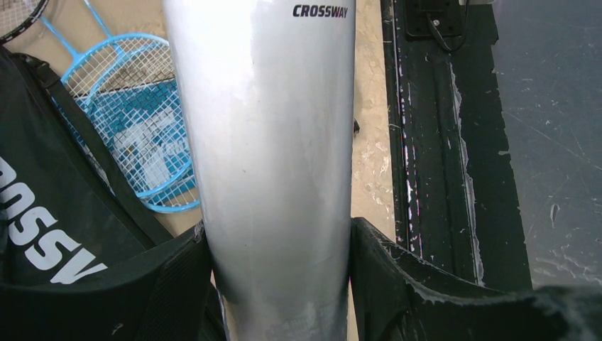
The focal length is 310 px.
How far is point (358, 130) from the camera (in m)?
0.349
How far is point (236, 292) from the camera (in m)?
0.111
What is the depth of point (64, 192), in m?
0.347
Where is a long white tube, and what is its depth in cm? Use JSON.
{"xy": [262, 51], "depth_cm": 7.9}
